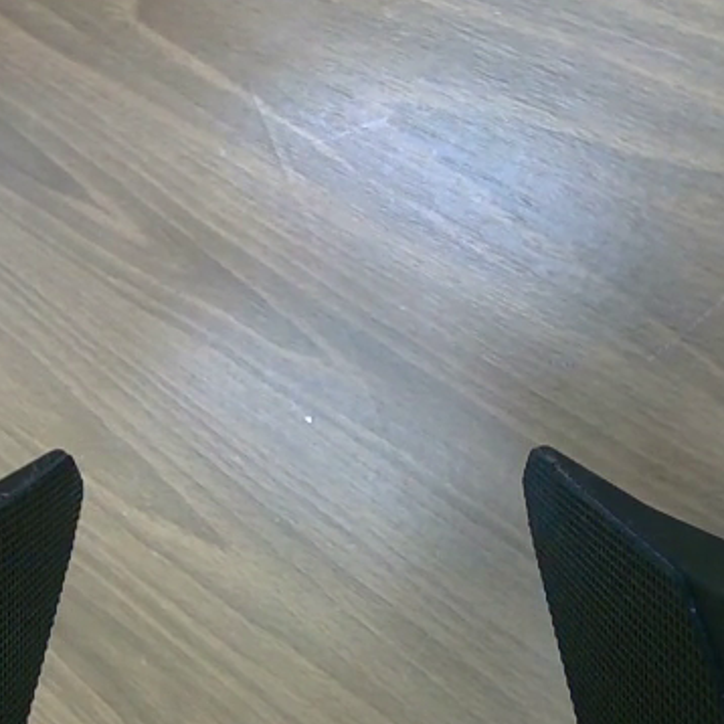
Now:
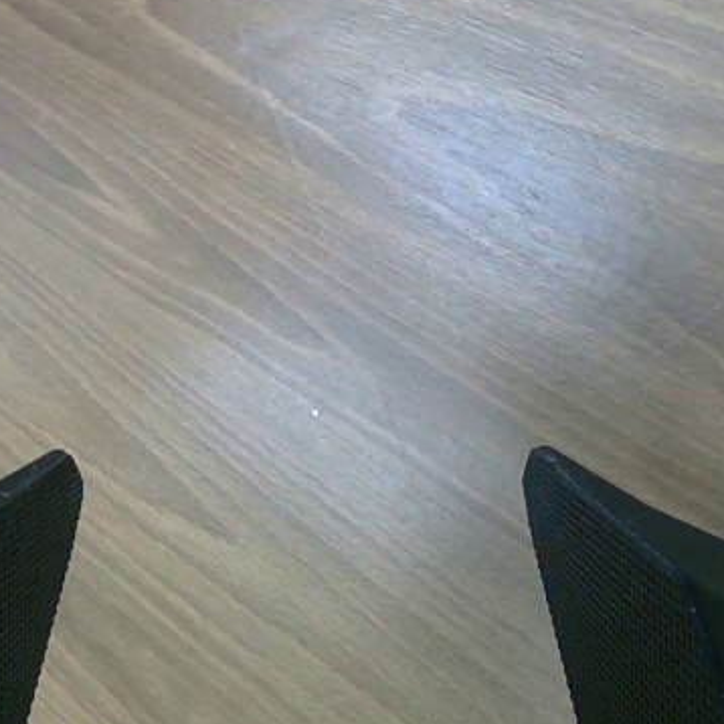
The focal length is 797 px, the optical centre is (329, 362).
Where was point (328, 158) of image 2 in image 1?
[320, 165]
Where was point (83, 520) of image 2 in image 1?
[80, 525]
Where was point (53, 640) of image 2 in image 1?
[51, 642]
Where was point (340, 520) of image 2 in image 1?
[334, 527]
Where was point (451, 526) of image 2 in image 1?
[445, 532]
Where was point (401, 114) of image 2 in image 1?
[392, 121]
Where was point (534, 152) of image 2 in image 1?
[526, 159]
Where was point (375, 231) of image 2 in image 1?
[367, 238]
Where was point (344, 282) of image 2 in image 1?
[337, 288]
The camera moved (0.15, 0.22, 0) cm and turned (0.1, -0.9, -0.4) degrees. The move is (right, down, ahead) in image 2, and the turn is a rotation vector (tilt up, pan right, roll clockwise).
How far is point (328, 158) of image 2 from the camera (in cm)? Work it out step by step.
Same point in image 1: (320, 165)
Lens distortion: small
Corrected for the turn = (320, 165) rotated by (-0.1, 0.9, 0.4) degrees = (334, 166)
Parallax in y = 166 - 158 = 8 px, too small to triangulate
Depth by eye ≈ 23.6 cm
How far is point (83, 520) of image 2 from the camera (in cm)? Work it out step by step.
Same point in image 1: (80, 525)
Lens distortion: small
Corrected for the turn = (80, 525) rotated by (-0.1, 0.9, 0.4) degrees = (92, 524)
Parallax in x = 92 - 83 = 9 px, too small to triangulate
Depth by eye ≈ 29.2 cm
